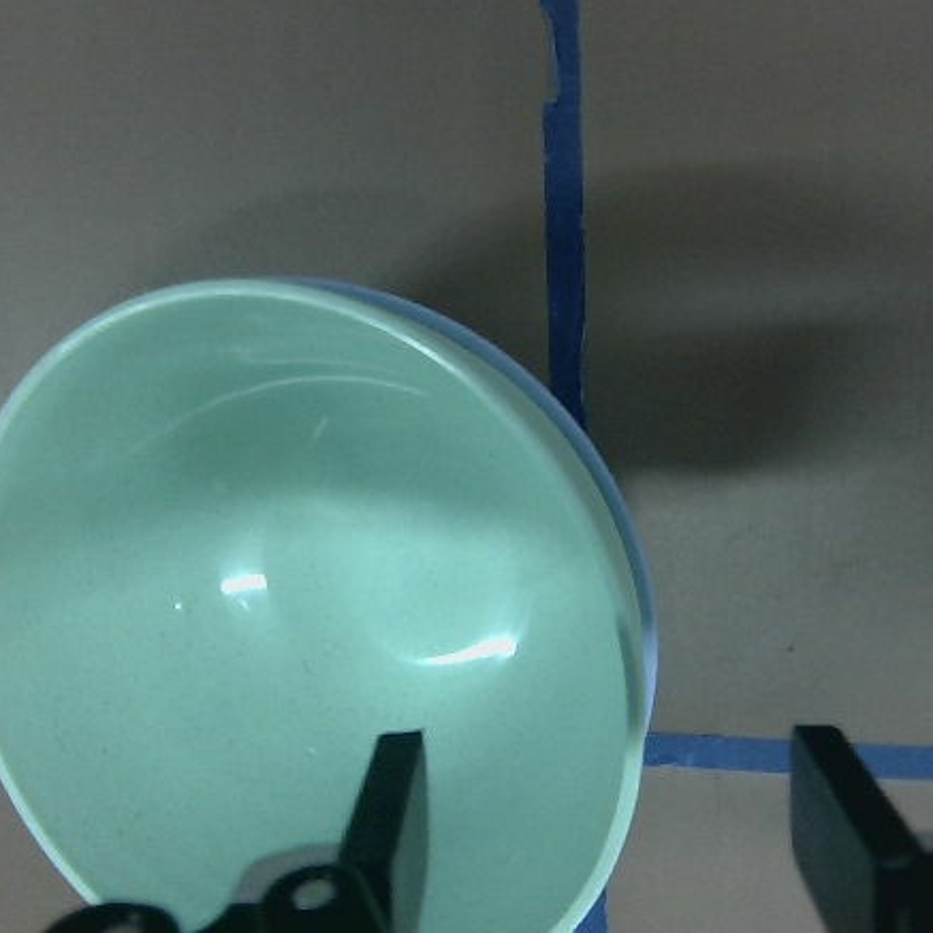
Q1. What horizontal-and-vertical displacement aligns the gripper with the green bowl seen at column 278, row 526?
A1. The offset is 8.1 centimetres to the left and 1.7 centimetres up.

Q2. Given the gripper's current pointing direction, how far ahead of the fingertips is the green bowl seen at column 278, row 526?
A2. 11.0 centimetres more.

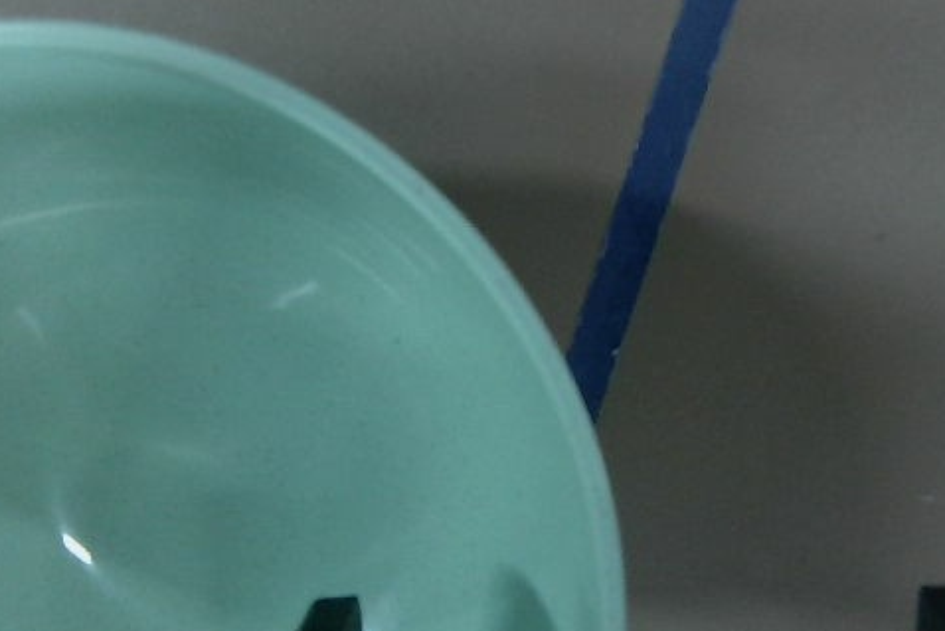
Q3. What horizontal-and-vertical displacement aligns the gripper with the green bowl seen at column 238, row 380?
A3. The offset is 7.5 centimetres to the left and 3.7 centimetres up.

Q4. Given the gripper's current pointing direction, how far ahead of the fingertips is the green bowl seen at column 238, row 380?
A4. 1.9 centimetres more.

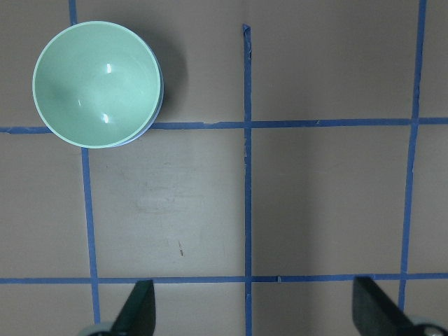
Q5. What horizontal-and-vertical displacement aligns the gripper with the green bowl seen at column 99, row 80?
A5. The offset is 18.9 centimetres to the left and 14.6 centimetres up.

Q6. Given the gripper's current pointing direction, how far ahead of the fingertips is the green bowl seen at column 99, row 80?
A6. 30.3 centimetres more.

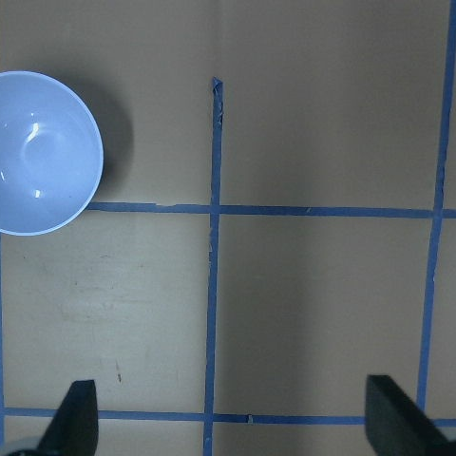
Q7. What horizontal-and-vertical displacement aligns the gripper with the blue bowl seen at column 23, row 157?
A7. The offset is 19.6 centimetres to the left and 9.9 centimetres up.

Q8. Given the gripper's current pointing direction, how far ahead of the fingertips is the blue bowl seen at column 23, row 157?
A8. 32.1 centimetres more.

